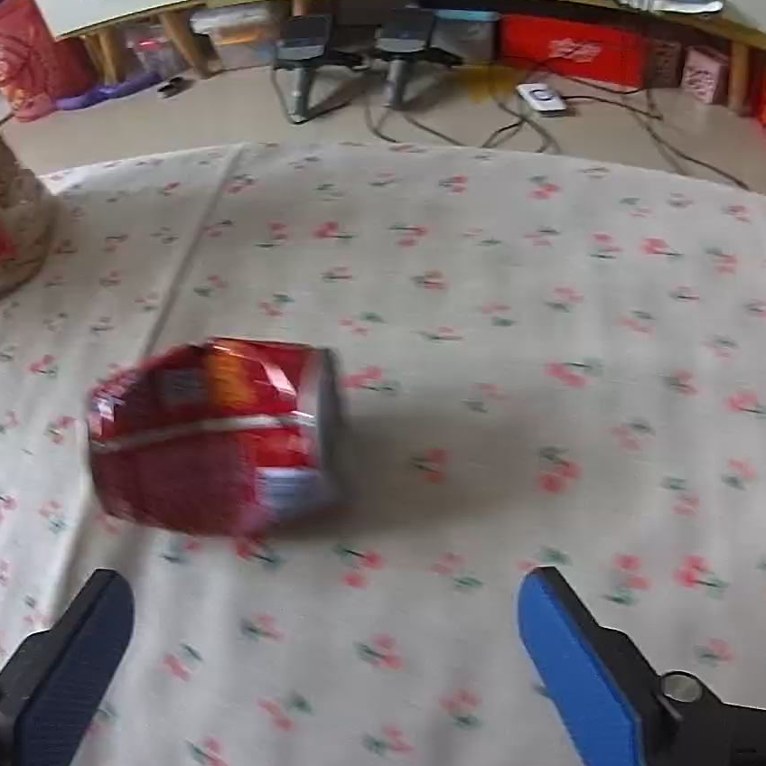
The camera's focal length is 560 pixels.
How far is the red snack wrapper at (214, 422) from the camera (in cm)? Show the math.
Actual span ≈ 6.4 cm
Edges: (210, 534), (217, 339)
Apparent span = √((217 − 210)² + (534 − 339)²) = 195 px
Distance = focal length × actual span ÷ apparent span = 560 × 6.4 ÷ 195 = 18.4 cm
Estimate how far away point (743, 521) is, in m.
0.16
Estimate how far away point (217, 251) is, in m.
0.26
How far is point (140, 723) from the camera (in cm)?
16.6
